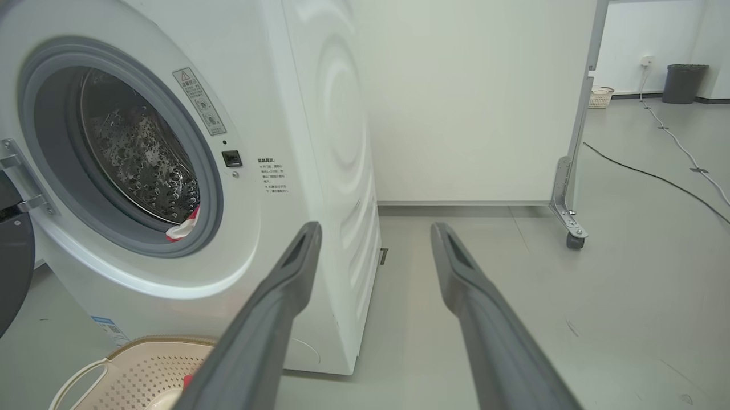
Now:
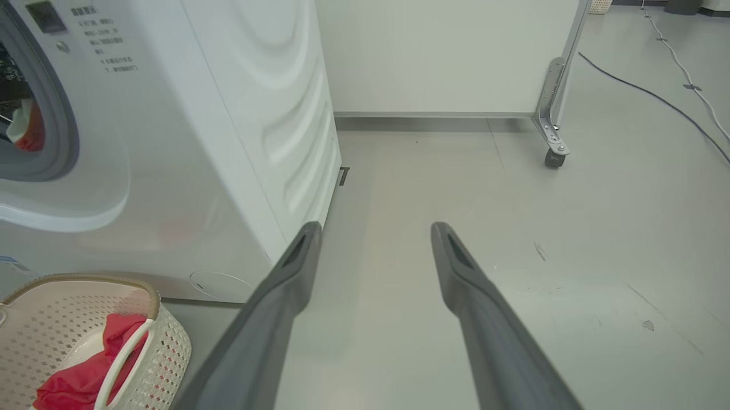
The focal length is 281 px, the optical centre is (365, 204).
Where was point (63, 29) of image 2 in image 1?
[240, 165]
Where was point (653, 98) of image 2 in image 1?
[662, 183]
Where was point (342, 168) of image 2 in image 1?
[382, 249]
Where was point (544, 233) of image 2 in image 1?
[575, 311]
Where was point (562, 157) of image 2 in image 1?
[582, 240]
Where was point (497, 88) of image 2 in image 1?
[514, 181]
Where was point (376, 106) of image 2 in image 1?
[409, 196]
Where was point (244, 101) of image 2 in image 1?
[333, 204]
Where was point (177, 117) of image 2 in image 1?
[302, 219]
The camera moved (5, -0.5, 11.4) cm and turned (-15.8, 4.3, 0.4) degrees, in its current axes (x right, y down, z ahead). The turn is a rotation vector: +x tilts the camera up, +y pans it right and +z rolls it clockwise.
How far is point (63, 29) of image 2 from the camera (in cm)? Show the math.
Match in image 1: (240, 165)
Lens distortion: too large to triangulate
Estimated depth ~ 19.9 cm
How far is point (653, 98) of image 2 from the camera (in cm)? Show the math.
Match in image 1: (662, 183)
Lens distortion: too large to triangulate
Estimated depth ~ 98.7 cm
